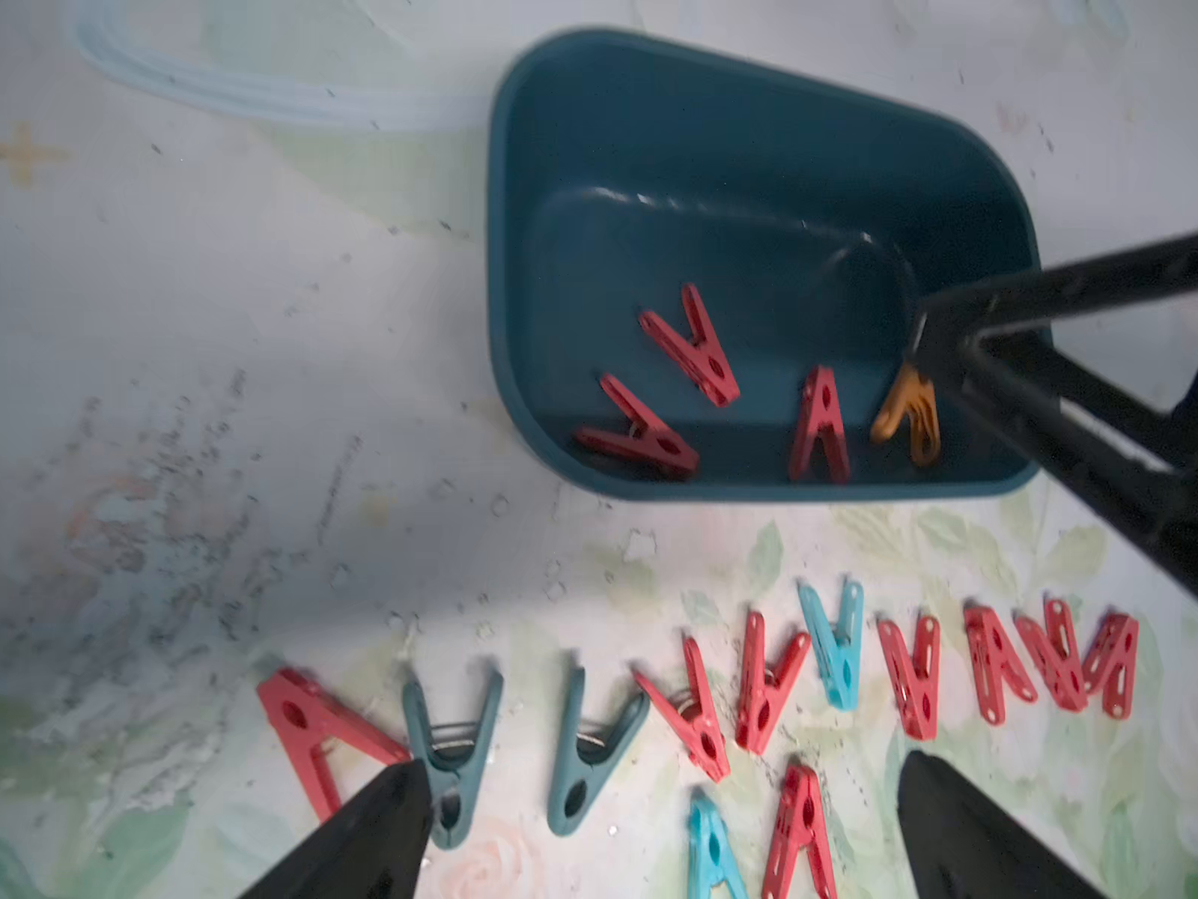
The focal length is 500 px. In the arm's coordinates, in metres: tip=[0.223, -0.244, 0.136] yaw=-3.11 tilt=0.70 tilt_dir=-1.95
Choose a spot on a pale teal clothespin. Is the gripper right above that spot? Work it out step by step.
Pale teal clothespin: pixel (835, 641)
Spot straight below the gripper: (566, 657)
Gap right in the picture ≈ 0.130 m
Gap up in the picture ≈ 0.001 m
Picture right, in the arm's axes = (cos(yaw), sin(yaw)) = (cos(-3.11), sin(-3.11)) = (-1.000, -0.032)
Picture up, in the arm's axes = (-sin(yaw), cos(yaw)) = (0.032, -1.000)
Move = gap right × picture right + gap up × picture up = 0.130 × (-1.000, -0.032) + 0.001 × (0.032, -1.000) = (-0.130, -0.005) m
Goal = tip + move = (0.223, -0.244) + (-0.130, -0.005) = (0.093, -0.249) m
Length of the move = √((-0.130)² + (-0.005)²) = 0.130 m
Lined up (within 0.02 m)? 0.130 ≥ 0.02, so no
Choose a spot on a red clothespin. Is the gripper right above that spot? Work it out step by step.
Red clothespin: pixel (306, 716)
Spot straight below the gripper: (566, 657)
Gap right in the picture ≈ -0.090 m
Gap up in the picture ≈ -0.012 m
Picture right, in the arm's axes = (cos(yaw), sin(yaw)) = (cos(-3.11), sin(-3.11)) = (-1.000, -0.032)
Picture up, in the arm's axes = (-sin(yaw), cos(yaw)) = (0.032, -1.000)
Move = gap right × picture right + gap up × picture up = -0.090 × (-1.000, -0.032) + (-0.012) × (0.032, -1.000) = (0.090, 0.015) m
Goal = tip + move = (0.223, -0.244) + (0.090, 0.015) = (0.313, -0.229) m
Length of the move = √(0.090² + 0.015²) = 0.091 m
Lined up (within 0.02 m)? 0.091 ≥ 0.02, so no
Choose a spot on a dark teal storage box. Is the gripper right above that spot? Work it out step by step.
Dark teal storage box: pixel (675, 163)
Spot straight below the gripper: (566, 657)
Gap right in the picture ≈ 0.043 m
Gap up in the picture ≈ 0.215 m
Picture right, in the arm's axes = (cos(yaw), sin(yaw)) = (cos(-3.11), sin(-3.11)) = (-1.000, -0.032)
Picture up, in the arm's axes = (-sin(yaw), cos(yaw)) = (0.032, -1.000)
Move = gap right × picture right + gap up × picture up = 0.043 × (-1.000, -0.032) + 0.215 × (0.032, -1.000) = (-0.036, -0.216) m
Goal = tip + move = (0.223, -0.244) + (-0.036, -0.216) = (0.187, -0.460) m
Length of the move = √((-0.036)² + (-0.216)²) = 0.219 m
Lined up (within 0.02 m)? 0.219 ≥ 0.02, so no
